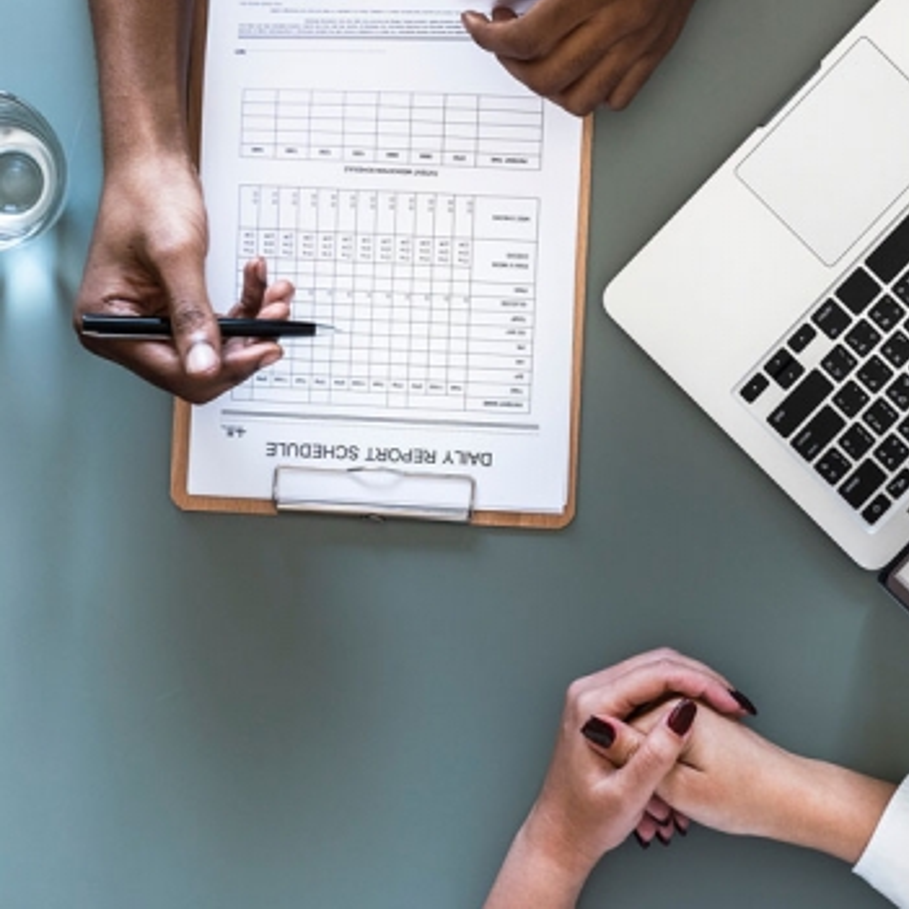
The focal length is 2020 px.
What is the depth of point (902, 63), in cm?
110.5
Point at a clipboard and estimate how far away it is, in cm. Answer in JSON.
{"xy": [374, 482], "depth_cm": 113.4}
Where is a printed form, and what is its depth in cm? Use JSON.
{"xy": [389, 231], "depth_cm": 113.5}
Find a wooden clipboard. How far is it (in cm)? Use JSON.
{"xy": [578, 278], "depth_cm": 112.9}
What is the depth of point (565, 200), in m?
1.13
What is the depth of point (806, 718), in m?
1.13
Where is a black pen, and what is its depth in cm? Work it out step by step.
Pixel: (224, 327)
Endpoints: (81, 327), (335, 330)
Span in the image = sqrt((335 - 81)^2 + (330 - 327)^2) = 254 px
Real span: about 13.2 cm
Depth = focal length * real span / span in the image = 2020 * 13.2 / 254 = 105.0 cm
